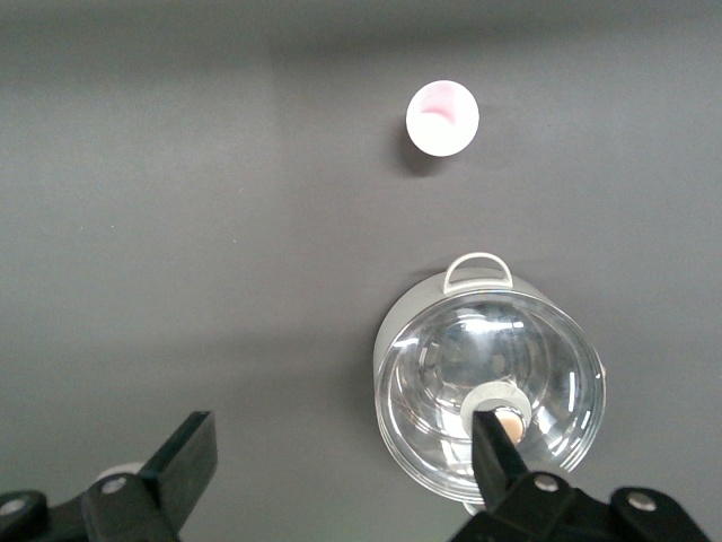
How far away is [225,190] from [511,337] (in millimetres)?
408

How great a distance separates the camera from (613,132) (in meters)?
0.53

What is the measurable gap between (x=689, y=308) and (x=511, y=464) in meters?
0.59

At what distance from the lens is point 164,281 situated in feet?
1.92

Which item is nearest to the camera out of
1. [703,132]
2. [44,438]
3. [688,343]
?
[703,132]

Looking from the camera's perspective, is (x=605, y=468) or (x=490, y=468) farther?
(x=605, y=468)

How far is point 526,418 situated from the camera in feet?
1.40

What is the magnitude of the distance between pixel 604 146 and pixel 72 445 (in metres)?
0.83

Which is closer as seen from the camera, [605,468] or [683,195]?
[683,195]

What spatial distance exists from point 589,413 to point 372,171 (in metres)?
0.38

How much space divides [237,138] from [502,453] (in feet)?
1.71

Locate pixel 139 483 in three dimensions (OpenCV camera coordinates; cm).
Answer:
(-5.6, 5.3, 10.8)

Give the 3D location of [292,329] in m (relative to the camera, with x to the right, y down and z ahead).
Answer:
(-0.096, 0.076, 0.589)

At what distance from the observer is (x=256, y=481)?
63.1 cm

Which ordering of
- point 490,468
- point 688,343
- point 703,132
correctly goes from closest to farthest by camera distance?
point 490,468 → point 703,132 → point 688,343

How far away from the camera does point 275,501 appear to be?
636 millimetres

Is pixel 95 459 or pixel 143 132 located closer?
pixel 143 132

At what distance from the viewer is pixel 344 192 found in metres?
0.56

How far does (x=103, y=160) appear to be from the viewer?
0.56m

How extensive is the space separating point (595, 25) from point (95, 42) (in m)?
0.61

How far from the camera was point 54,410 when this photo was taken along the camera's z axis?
2.039 ft

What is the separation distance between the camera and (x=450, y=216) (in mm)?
558

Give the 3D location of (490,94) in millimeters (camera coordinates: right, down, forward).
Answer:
(154, -218, 532)
